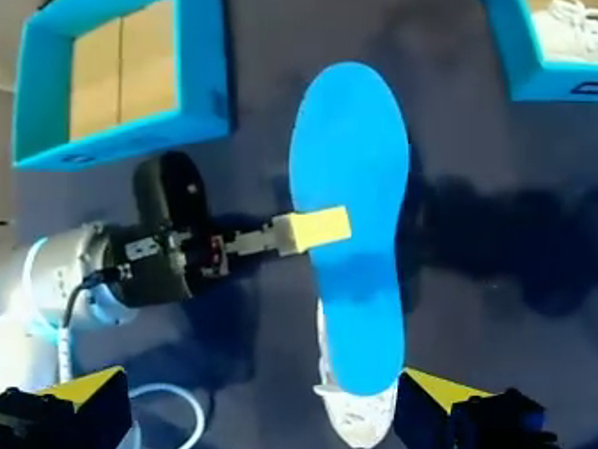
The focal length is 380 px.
What's the range from the camera to the surface at (384, 267) in cm?
25.8

Determine whether the surface at (89, 430) is positioned at a distance of less than 5 cm from the camera. True or false?
false

Of the surface at (22, 226) and the surface at (574, 217), which sits deeper in the scene?
surface at (22, 226)

Is it the surface at (240, 368) or the surface at (247, 252) that's farther from the camera?
surface at (240, 368)

